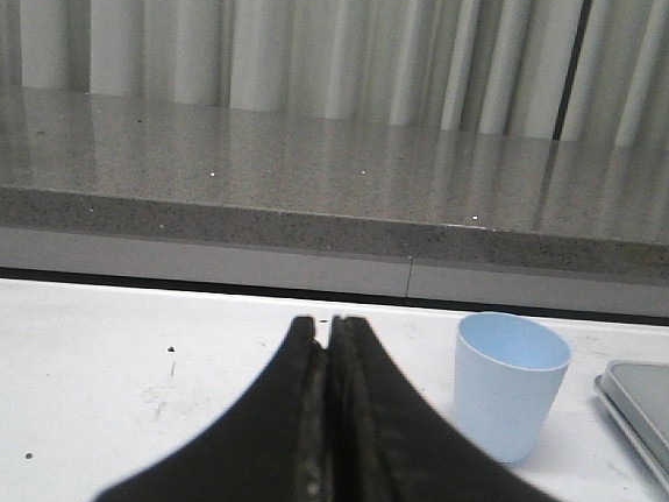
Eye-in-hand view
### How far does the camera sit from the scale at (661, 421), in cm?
About 40.4cm

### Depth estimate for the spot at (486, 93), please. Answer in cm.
About 109.7cm

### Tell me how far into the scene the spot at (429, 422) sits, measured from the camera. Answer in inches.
About 3.2in

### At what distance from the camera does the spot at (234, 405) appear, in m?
About 0.086m

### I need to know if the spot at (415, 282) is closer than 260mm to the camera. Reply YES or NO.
NO

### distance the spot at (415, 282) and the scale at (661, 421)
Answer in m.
About 0.266m

